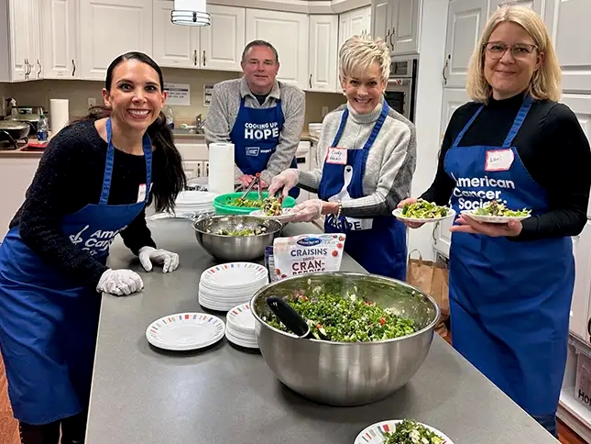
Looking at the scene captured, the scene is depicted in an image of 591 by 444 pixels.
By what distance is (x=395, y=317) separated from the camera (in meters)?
1.25

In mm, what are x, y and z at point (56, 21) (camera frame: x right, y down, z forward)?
(-2055, -1720, 5100)

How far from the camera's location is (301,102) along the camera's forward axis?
3.26 m

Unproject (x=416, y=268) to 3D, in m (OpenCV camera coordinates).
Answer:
(0.75, 0.29, 3.66)

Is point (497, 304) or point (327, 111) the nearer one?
point (497, 304)

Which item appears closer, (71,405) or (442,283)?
(71,405)

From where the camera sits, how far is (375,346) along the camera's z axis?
3.32 feet

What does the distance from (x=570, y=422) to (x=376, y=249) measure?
4.32 feet

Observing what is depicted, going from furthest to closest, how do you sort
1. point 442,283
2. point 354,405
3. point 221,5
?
point 221,5 > point 442,283 > point 354,405

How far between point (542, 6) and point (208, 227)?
6.17ft

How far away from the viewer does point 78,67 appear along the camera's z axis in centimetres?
526

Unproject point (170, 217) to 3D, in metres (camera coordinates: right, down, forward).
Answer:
(-0.54, -0.02, 2.58)

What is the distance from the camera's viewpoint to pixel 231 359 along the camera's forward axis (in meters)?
1.29

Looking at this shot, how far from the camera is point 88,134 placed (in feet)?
5.54

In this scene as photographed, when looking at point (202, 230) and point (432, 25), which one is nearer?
point (202, 230)

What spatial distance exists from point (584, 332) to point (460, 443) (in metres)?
1.86

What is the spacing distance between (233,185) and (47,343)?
49.4 inches

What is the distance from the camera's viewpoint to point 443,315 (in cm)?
341

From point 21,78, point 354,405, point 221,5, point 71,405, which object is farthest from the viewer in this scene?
point 221,5

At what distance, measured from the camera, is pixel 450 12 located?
11.9 ft

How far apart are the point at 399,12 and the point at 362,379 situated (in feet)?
11.4

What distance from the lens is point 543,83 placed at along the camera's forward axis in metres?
1.81

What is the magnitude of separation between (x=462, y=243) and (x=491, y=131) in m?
0.37
